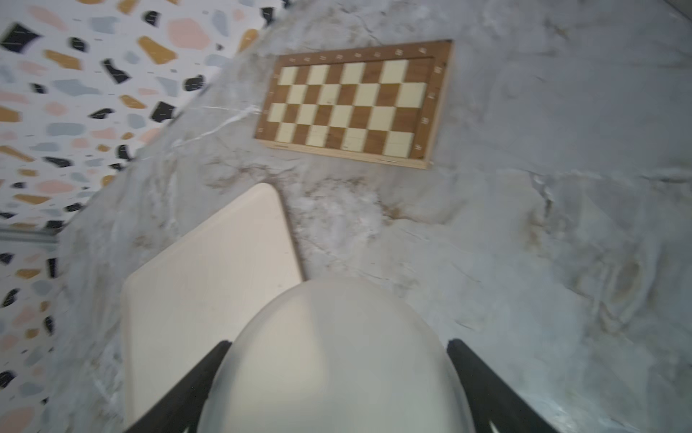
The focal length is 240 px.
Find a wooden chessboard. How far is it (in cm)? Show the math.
Position in the image: (354, 104)
Endpoints: (345, 157), (359, 48)
Span in the image = √((359 − 345)² + (157 − 48)²) = 110 px
True span ≈ 12.4 cm
Distance = focal length × true span / span in the image = 240 × 12.4 / 110 = 27.1 cm
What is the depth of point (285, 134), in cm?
31.7
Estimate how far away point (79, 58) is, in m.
0.40
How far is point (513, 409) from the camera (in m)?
0.06
